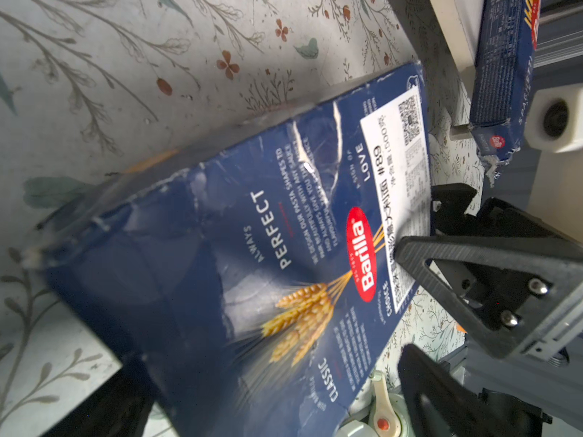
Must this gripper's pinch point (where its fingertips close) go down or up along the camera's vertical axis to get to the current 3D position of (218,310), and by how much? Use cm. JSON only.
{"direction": "up", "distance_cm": 2.5}

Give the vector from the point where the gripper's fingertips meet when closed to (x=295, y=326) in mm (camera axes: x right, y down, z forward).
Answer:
(7, -11, 3)

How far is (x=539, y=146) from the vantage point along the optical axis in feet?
0.526

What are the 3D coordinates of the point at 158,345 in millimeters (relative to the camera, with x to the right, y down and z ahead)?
(-34, 30, 61)

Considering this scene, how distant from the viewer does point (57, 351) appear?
9.9cm

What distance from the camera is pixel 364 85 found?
11.5cm

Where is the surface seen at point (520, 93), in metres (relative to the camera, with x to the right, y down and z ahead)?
(0.226, -0.116, 0.256)

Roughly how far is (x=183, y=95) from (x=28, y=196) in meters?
0.079

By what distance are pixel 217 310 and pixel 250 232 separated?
0.024m

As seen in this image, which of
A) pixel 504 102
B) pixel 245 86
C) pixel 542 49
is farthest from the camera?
pixel 542 49

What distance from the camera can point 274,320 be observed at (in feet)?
0.291

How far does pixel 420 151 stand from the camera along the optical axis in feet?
0.516

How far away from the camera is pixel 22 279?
0.296ft

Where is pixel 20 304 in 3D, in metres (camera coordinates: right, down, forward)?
(-0.106, 0.031, 0.090)

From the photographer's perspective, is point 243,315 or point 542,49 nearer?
point 243,315

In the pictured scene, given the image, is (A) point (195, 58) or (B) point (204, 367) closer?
(B) point (204, 367)

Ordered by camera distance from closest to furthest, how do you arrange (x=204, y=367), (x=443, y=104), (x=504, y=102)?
(x=204, y=367) < (x=504, y=102) < (x=443, y=104)

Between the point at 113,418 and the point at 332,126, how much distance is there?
114mm

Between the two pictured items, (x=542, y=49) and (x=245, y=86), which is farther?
(x=542, y=49)

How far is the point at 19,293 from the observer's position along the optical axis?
0.295 ft

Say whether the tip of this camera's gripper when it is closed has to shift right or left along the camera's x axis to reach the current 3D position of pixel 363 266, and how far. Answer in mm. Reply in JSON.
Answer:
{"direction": "right", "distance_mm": 41}

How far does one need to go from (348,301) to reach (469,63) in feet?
0.982

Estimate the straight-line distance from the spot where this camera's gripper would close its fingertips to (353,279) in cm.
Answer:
5.0

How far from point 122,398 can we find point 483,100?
0.350m

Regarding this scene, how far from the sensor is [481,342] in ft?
0.469

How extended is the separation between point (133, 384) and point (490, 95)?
348 mm

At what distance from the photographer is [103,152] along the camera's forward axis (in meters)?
0.106
